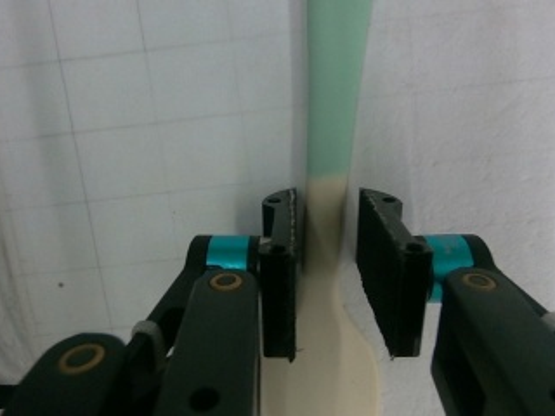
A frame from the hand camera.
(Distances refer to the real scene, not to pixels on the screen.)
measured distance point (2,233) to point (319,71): 10.3 centimeters
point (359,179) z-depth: 10.6 centimeters
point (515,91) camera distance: 10.1 centimeters
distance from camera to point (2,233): 11.3 centimeters
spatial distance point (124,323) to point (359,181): 8.2 centimeters
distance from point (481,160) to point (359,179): 3.5 centimeters
